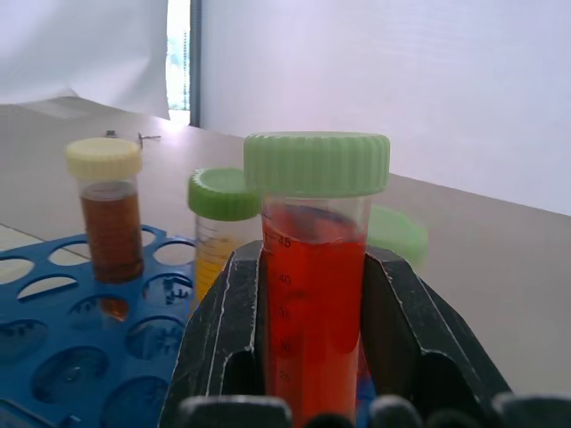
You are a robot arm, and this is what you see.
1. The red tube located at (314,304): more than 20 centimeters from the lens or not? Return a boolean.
false
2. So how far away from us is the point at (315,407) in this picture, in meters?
0.089 meters
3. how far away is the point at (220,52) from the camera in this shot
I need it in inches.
35.3 inches
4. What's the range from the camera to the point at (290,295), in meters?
0.080 meters
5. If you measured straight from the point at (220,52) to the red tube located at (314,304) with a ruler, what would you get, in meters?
0.940 meters
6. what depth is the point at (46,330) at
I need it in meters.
0.152 meters
